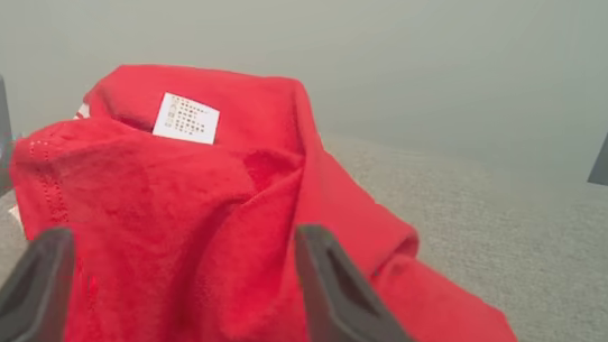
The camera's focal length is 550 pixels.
The distance between the lens and the garment at pixel [217, 289] is 18.8cm.
Straight-line distance, the garment at pixel [217, 289] to point [134, 100]: 14.4cm.
The distance from point [22, 212] to point [146, 295] is 5.7cm.
distance from point [515, 259] to point [408, 139] is roughly 47.4cm
The distance of point [430, 298] from point [29, 340] is about 18.2cm.
In camera coordinates, point [22, 212] has a depth of 19.0cm.
